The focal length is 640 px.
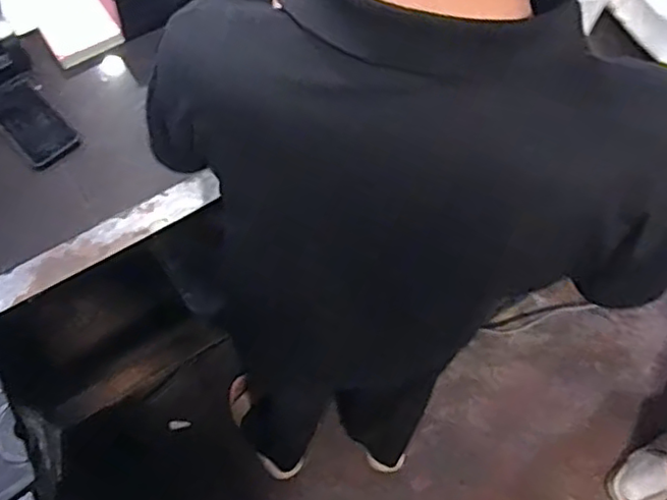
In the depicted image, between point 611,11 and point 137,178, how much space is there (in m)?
0.726

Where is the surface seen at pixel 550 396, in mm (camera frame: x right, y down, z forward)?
(532, 368, 1765)

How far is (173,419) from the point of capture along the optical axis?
1533 mm

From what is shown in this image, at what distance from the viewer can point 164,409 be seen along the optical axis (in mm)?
1516

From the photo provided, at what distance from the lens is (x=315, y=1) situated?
0.416m

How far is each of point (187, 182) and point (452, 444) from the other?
1.074 meters

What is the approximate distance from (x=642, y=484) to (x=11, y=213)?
142.0 cm

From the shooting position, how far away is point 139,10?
0.887 meters

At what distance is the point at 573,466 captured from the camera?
157.3 centimetres

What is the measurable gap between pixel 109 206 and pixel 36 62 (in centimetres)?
26.9

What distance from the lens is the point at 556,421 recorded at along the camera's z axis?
5.683ft

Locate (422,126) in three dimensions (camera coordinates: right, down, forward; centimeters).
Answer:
(6.0, -9.0, 47.4)

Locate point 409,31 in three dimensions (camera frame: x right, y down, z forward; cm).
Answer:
(4.7, -14.5, 42.5)

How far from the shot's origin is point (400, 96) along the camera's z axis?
45.9cm

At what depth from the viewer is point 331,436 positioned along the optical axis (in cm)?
155.5

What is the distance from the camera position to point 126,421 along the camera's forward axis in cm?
144.3

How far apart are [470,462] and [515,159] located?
1.266m
